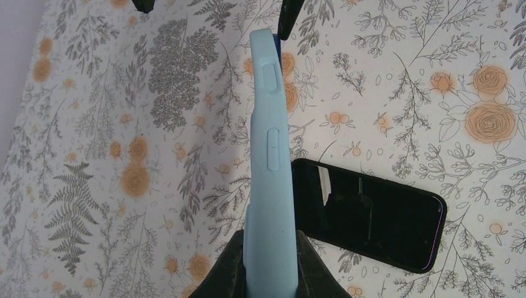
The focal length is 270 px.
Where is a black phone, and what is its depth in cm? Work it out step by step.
Pixel: (362, 212)
Edge pixels: (352, 251), (372, 177)
Apparent size = √((372 - 352)² + (251 - 177)²) = 77 px
Physical size ≈ 7.5 cm
Depth = focal length · physical size / apparent size = 270 · 7.5 / 77 = 26.3 cm
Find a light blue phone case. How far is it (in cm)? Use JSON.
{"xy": [269, 245], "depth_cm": 6.7}
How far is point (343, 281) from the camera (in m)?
0.27
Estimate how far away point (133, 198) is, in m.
0.35
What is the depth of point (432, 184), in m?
0.26
